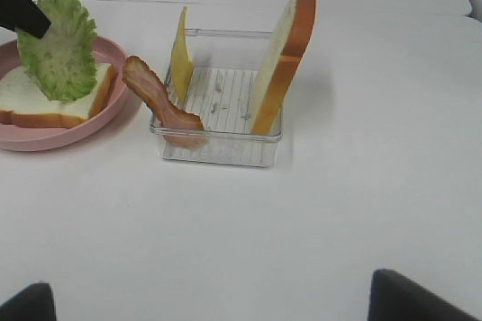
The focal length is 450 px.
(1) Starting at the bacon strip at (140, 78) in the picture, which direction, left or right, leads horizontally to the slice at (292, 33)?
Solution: right
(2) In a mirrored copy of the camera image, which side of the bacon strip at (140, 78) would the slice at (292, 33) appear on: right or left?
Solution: left
